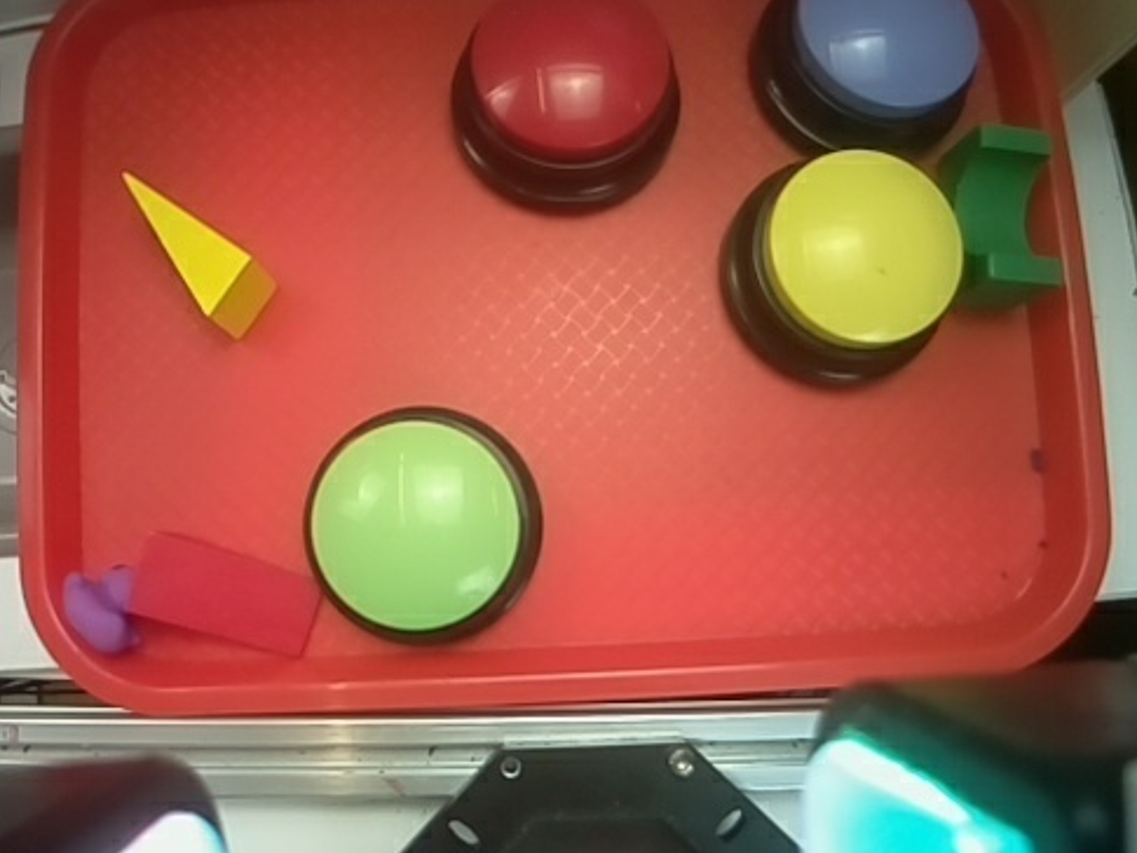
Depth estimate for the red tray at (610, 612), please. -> ~28.8 cm
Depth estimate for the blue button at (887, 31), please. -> ~26.5 cm
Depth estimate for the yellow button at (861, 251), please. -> ~26.0 cm
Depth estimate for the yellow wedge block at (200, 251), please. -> ~26.3 cm
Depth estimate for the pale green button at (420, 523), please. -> ~25.7 cm
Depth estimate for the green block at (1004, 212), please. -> ~27.8 cm
